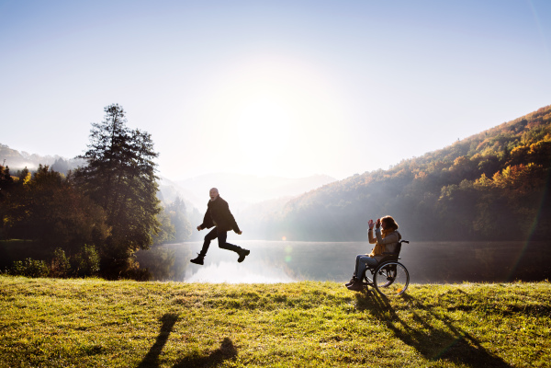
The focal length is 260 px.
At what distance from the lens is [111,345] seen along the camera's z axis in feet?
17.2

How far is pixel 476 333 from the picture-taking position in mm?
5680

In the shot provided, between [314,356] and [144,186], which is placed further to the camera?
[144,186]

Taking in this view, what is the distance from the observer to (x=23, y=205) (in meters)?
34.9

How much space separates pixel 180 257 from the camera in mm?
45250

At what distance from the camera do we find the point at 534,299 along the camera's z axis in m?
7.18

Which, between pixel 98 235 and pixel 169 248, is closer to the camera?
pixel 98 235

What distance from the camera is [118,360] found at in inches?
185

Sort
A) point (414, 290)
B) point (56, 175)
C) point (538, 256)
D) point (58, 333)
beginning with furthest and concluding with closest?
point (56, 175) > point (538, 256) > point (414, 290) > point (58, 333)

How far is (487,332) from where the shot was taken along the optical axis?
18.6 ft

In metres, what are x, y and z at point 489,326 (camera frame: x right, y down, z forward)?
(4.85, 3.22, 5.96)

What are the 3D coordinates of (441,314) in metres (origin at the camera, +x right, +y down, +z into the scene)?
(4.27, 3.35, 6.76)

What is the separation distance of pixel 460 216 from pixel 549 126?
36727 mm

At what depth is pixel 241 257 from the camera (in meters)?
8.67

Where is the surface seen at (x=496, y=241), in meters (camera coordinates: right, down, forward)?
(50.65, 13.16, 60.19)

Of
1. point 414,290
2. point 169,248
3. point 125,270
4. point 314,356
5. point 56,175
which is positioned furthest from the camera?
point 169,248

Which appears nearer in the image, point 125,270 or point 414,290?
point 414,290

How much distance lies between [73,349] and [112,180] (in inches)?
1246

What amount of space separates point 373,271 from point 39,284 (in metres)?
12.3

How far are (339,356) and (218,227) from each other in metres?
5.11

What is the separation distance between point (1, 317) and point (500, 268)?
1345 inches

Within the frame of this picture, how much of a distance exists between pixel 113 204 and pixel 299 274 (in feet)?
77.7

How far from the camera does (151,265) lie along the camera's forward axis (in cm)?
3262
